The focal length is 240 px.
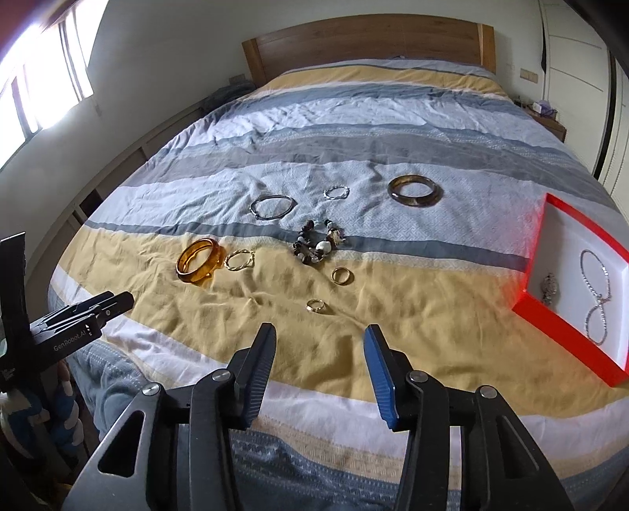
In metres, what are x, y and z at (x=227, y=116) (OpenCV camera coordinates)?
(-0.475, -0.773, 1.001)

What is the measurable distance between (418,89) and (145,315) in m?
1.230

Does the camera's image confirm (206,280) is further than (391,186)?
No

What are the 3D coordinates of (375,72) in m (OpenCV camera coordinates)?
(0.305, -1.078, 0.990)

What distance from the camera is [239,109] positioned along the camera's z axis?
1060 mm

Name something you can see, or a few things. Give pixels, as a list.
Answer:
- red box (566, 338)
- silver chain (598, 295)
- beaded bracelet (320, 247)
- smaller ring (315, 306)
- dark bangle (415, 191)
- silver bangle (273, 207)

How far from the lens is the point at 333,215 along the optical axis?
0.327 meters

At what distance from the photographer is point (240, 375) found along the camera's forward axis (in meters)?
0.075

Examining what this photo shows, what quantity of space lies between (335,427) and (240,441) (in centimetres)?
7.9

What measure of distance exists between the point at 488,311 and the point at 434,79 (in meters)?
1.331

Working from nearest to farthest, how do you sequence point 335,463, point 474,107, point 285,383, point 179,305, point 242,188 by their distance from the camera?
point 335,463 → point 285,383 → point 179,305 → point 242,188 → point 474,107

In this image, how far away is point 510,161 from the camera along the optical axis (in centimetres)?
34.2

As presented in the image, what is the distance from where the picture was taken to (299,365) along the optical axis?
0.207 meters

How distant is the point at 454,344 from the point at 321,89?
1247 millimetres

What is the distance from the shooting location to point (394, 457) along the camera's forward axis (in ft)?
0.433

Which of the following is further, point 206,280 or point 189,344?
point 206,280

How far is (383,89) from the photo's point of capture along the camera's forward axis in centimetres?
82.6

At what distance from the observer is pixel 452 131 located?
1.513 feet
